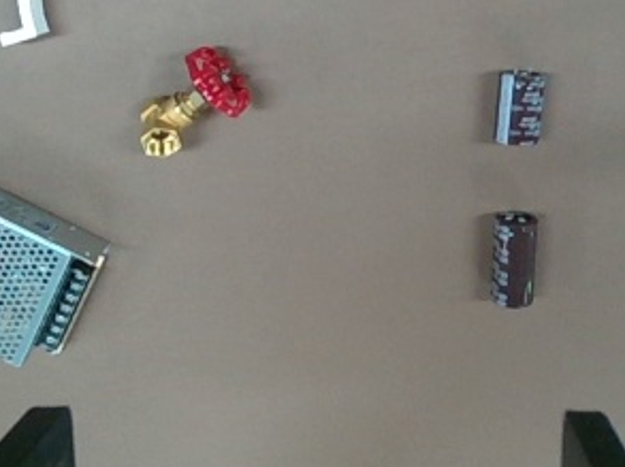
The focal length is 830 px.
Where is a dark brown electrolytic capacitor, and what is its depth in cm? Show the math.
Pixel: (517, 229)
Opposite edges: (511, 308), (516, 212)
Apparent size = √((516 − 511)² + (308 − 212)²) = 96 px
Actual size ≈ 6.7 cm
Depth = focal length × actual size / apparent size = 830 × 6.7 / 96 = 57.9 cm
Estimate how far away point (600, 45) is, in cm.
55.4
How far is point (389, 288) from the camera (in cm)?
59.8
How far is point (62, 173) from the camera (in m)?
0.58
